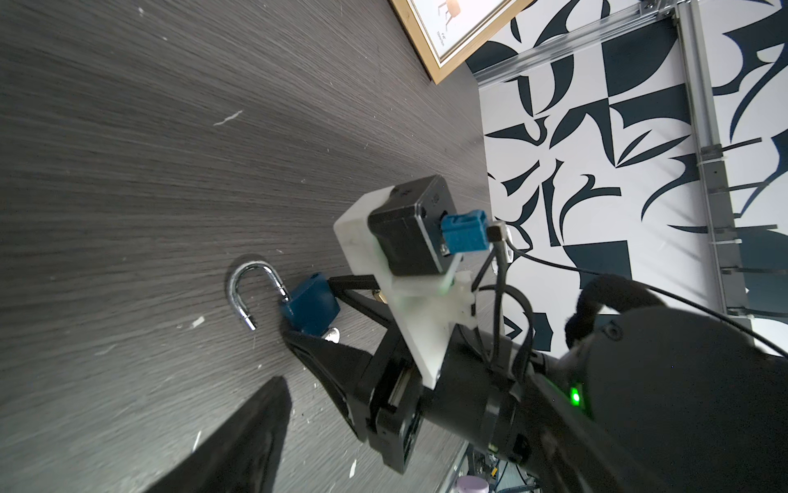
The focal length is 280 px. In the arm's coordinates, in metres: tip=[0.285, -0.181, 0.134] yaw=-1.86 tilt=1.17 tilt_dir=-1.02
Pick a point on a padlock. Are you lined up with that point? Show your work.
Padlock: at (310, 307)
Where the gripper would land if lowered straight down: (401, 395)
Offset right in the picture ~ 0.051 m, after correcting for the viewing angle (in raw pixels, the point is left of the landing spot)
Offset up in the picture ~ 0.033 m
Picture right, in the arm's axes = (cos(yaw), sin(yaw)) = (cos(-1.86), sin(-1.86)) = (-0.285, -0.958)
Picture up, in the arm's axes = (-sin(yaw), cos(yaw)) = (0.958, -0.285)
Move = offset right * picture right + offset up * picture up = 0.051 * (-0.285, -0.958) + 0.033 * (0.958, -0.285) = (0.017, -0.058) m
Goal = tip + move = (0.285, -0.181) + (0.017, -0.058) = (0.302, -0.239) m
Length of the move = sqrt(0.017**2 + (-0.058)**2) = 0.060 m
Lined up (within 0.02 m)? 0.060 >= 0.02, so no
